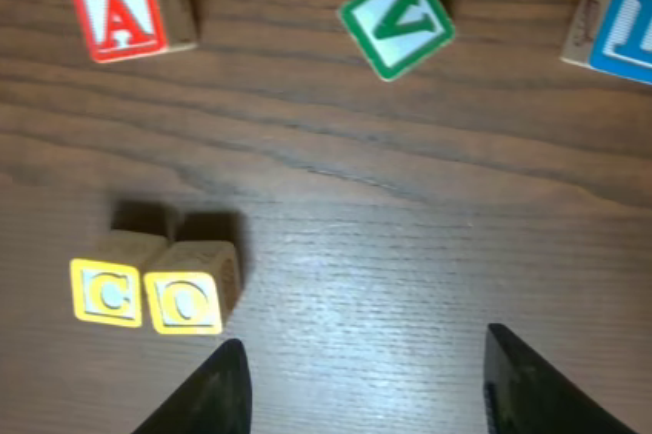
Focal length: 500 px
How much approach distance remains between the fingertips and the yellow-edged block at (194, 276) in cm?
9.7 centimeters
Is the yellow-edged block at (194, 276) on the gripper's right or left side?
Left
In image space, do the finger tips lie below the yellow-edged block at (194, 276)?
Yes
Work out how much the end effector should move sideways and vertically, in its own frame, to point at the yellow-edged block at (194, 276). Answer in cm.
Left by 6.4 centimeters, then down by 4.5 centimeters
